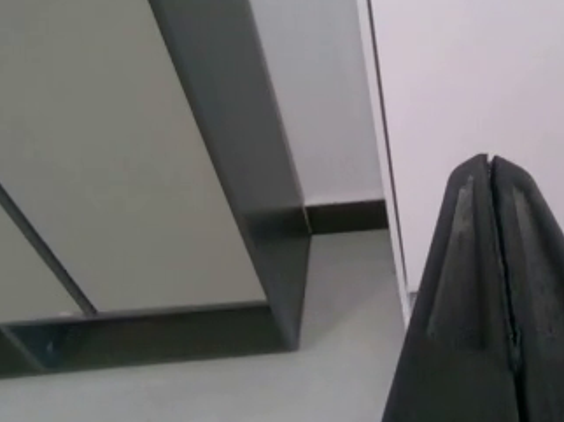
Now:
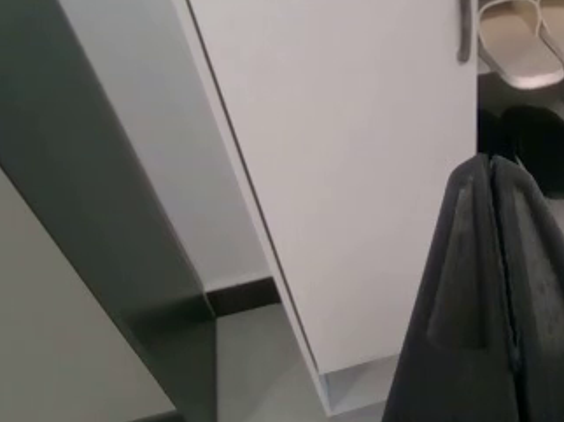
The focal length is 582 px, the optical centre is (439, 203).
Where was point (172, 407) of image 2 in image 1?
[265, 296]
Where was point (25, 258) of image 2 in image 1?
[159, 99]
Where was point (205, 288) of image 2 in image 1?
[306, 202]
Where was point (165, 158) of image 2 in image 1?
[290, 57]
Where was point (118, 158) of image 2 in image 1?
[249, 42]
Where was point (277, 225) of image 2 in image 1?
[398, 106]
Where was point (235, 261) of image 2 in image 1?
[336, 182]
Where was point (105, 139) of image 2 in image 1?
[241, 19]
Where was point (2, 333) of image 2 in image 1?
[127, 180]
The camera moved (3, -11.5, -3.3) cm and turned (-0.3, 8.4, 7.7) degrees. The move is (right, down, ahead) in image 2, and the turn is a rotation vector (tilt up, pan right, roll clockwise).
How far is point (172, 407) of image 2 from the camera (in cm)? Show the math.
Same point in image 1: (265, 296)
Lens distortion: small
Without the rotation = (265, 296) rotated by (0.3, -8.4, -7.7) degrees = (183, 328)
Disparity in y = 328 - 407 = -79 px
Pixels from centre = 328 - 203 = 125 px
Depth = (focal length × move down - pixels from centre × move ahead) / disparity = (582 × (-11.5) - 125 × (-3.3)) / (-79) = (-6693 - (-412.5)) / (-79) = -6280.5 / (-79) = 79.5 cm
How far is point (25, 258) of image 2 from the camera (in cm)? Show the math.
Same point in image 1: (159, 99)
Lens distortion: small
Without the rotation = (159, 99) rotated by (0.3, -8.4, -7.7) degrees = (32, 134)
Disparity in y = 134 - 258 = -124 px
Pixels from centre = 134 - 203 = -69 px
Depth = (focal length × move down - pixels from centre × move ahead) / disparity = (582 × (-11.5) - (-69) × (-3.3)) / (-124) = (-6693 - 227.7) / (-124) = -6920.7 / (-124) = 55.8 cm
